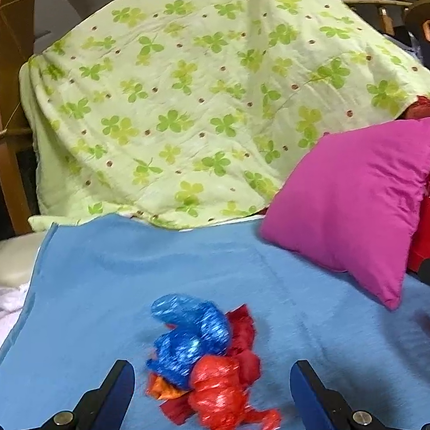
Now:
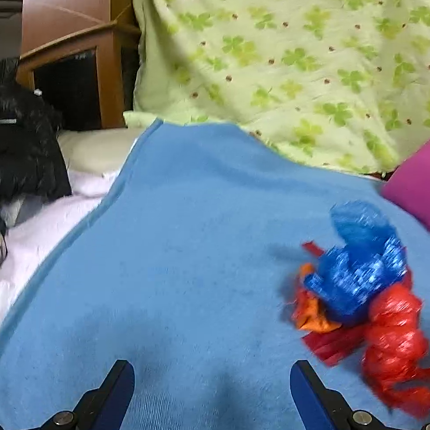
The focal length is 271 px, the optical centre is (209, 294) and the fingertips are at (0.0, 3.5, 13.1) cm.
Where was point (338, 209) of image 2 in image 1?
[157, 304]
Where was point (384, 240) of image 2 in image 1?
[199, 317]
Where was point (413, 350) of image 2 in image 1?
[227, 405]
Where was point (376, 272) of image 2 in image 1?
[191, 348]
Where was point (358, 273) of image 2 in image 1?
[177, 353]
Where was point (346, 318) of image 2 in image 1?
[182, 387]
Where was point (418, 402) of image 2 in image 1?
out of view
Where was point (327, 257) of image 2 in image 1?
[156, 344]
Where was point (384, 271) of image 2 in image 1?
[200, 344]
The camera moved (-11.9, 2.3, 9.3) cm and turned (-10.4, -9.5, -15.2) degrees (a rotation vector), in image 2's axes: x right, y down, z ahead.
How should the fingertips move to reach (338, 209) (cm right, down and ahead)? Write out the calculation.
In image 1: (157, 304)
Lens distortion: too large to triangulate
Depth ≈ 21.5 cm
Right of the camera ≈ 11.6 cm
Down from the camera ≈ -7.6 cm
From the fingertips = (right, down, depth) − fingertips = (11.6, -7.6, 21.5) − (0.0, 3.5, 13.1) = (11.6, -11.1, 8.4) cm
Is that point where the fingertips would close? no
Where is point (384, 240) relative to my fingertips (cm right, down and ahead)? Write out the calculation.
In image 1: (199, 317)
Lens distortion: too large to triangulate
Depth ≈ 20.2 cm
Right of the camera ≈ 15.5 cm
Down from the camera ≈ -4.8 cm
From the fingertips = (right, down, depth) − fingertips = (15.5, -4.8, 20.2) − (0.0, 3.5, 13.1) = (15.5, -8.3, 7.1) cm
Is that point where the fingertips would close? no
